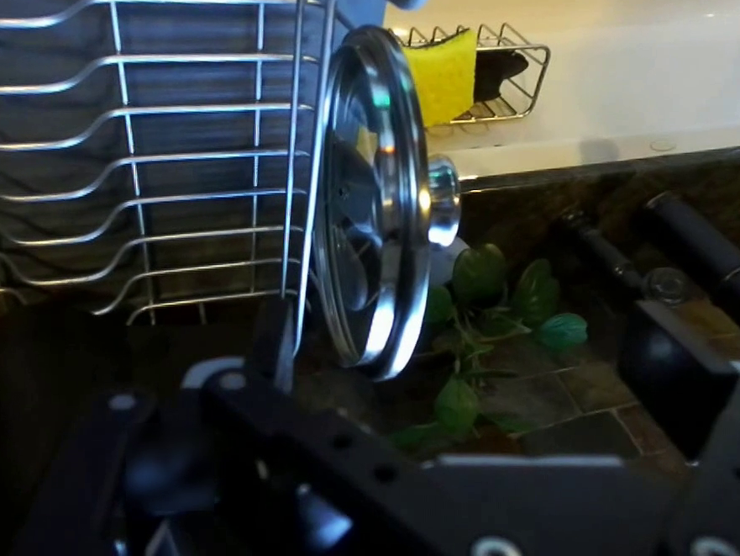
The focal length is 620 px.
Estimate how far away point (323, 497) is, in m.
0.087
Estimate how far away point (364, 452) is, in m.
0.088
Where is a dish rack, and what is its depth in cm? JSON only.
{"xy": [59, 121], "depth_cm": 34.1}
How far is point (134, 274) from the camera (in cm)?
41.8
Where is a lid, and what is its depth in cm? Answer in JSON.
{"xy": [387, 209], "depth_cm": 21.8}
